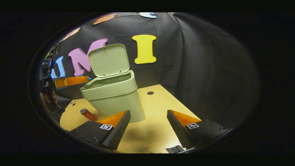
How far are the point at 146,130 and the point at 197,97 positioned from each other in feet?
1.71

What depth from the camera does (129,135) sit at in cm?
24.2

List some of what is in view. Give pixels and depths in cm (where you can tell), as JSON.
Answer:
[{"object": "cylindrical pop can", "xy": [88, 114]}, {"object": "pale wood-grain bench", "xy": [158, 101], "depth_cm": 45.7}]

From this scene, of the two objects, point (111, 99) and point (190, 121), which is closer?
point (190, 121)

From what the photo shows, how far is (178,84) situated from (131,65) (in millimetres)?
523

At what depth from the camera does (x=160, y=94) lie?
0.53 metres

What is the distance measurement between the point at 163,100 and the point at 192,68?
380 mm

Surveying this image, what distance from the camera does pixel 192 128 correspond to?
0.06 meters

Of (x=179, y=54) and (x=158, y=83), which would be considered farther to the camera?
(x=158, y=83)

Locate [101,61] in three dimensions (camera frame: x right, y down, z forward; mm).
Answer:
(-206, -137, 235)

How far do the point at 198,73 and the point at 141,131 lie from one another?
23.12 inches

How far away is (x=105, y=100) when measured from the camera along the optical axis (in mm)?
185

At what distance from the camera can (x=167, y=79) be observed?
67.3 cm

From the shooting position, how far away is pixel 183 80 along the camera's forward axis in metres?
0.63

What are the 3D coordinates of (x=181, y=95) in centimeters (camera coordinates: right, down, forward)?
(36.7, 8.5, 68.4)

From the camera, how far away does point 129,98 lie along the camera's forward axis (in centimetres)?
20.4

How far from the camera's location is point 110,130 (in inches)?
2.37

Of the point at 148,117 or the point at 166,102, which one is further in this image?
the point at 166,102
